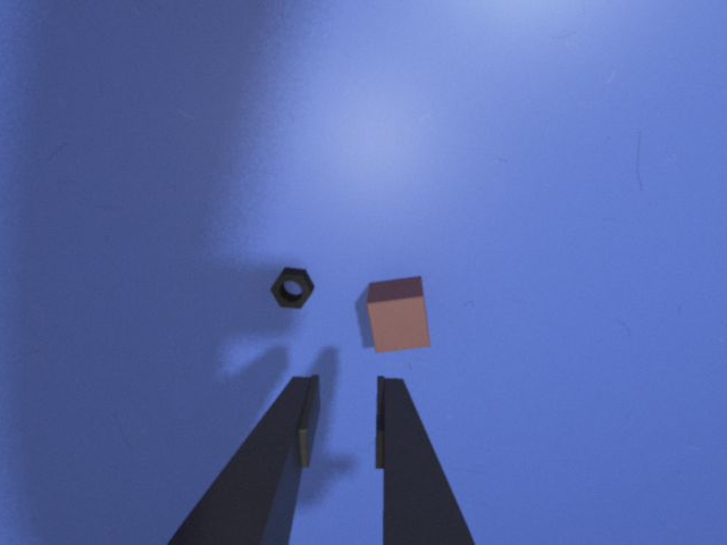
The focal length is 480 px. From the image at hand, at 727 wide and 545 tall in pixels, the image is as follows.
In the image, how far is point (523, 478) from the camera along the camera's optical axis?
0.984 ft

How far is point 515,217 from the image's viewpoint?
24.1 cm

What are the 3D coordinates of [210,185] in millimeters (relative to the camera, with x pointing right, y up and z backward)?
(-78, 44, -246)

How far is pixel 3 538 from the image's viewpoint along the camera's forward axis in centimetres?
34.8

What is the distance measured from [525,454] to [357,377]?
0.118m

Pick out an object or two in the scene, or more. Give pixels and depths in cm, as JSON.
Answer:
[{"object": "nut", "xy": [289, 298], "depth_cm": 25.9}, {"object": "block", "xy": [398, 315], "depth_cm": 23.4}]

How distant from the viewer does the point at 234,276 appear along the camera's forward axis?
0.263 meters

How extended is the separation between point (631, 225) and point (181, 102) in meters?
0.232

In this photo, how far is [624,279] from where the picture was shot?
248mm

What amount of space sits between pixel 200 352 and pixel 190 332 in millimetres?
14

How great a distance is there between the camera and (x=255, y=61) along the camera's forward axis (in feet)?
0.734

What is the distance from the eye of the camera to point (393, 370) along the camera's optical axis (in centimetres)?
27.8

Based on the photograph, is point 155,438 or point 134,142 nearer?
point 134,142

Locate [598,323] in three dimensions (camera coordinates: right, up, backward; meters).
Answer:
(0.130, -0.028, -0.258)

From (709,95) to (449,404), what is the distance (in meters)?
0.207

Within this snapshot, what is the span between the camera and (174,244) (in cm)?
25.9
